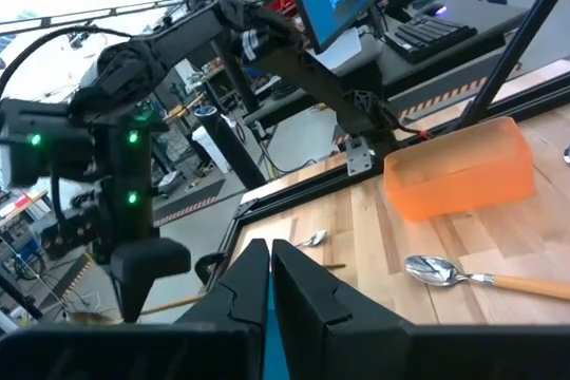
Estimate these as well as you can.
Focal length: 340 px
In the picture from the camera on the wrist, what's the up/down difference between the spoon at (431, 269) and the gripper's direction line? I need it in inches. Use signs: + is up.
-7
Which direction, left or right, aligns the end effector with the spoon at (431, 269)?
right
